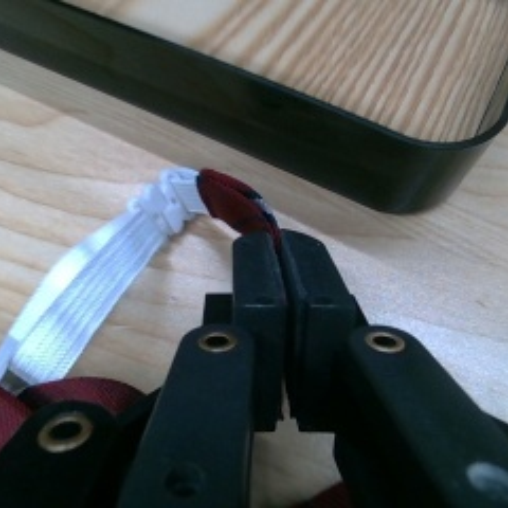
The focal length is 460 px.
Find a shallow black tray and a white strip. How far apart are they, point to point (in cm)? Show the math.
Shallow black tray: pixel (394, 172), depth: about 11.1 cm
White strip: pixel (85, 282), depth: about 10.1 cm
Offset across the image: about 7.6 cm
Depth offset = 11.1 - 10.1 = 1.0 cm
Straight-line distance = sqrt(offset across the image^2 + depth offset^2) = sqrt(7.6^2 + 1.0^2) = 7.7 cm
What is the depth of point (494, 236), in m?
0.12
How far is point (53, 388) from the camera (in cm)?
9.1
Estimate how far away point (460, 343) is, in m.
0.11
